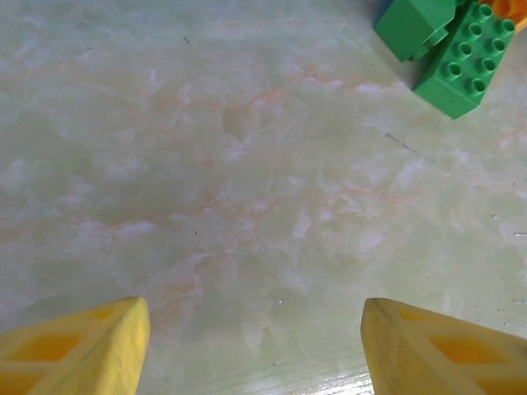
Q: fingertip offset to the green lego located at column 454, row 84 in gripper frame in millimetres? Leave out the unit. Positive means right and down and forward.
[+110, -30, +127]

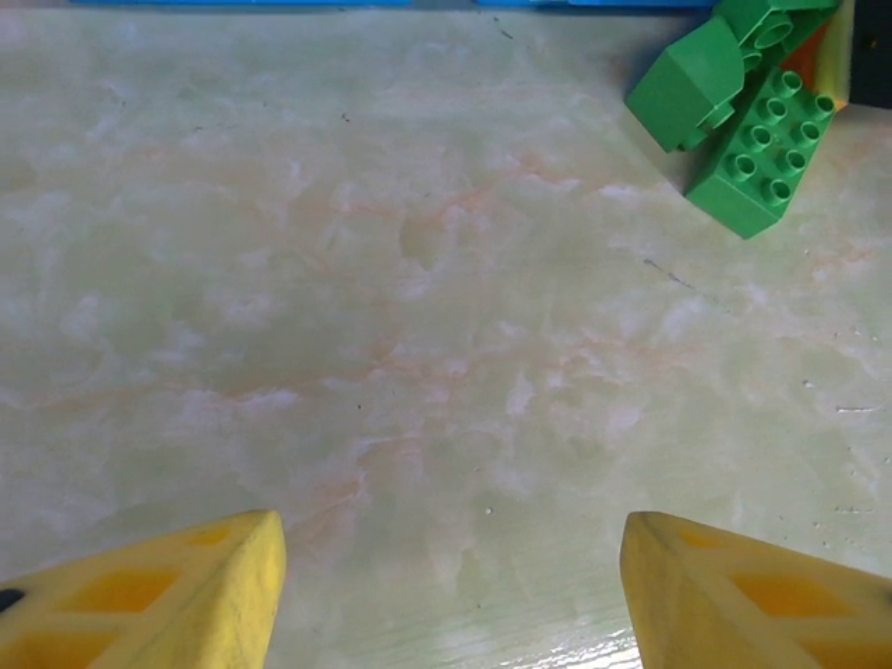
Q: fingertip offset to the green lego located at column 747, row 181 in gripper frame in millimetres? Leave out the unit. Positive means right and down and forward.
[+110, -22, +141]

